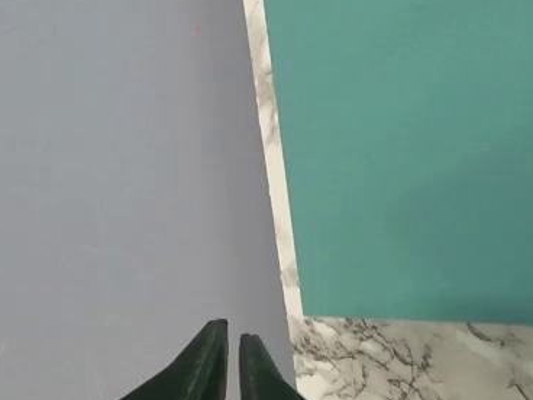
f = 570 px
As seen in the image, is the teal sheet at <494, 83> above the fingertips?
yes
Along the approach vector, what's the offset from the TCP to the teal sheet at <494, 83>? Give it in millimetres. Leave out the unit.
62
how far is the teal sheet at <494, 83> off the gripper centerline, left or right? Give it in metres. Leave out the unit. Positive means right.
0.075
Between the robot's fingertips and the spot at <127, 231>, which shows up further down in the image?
the robot's fingertips
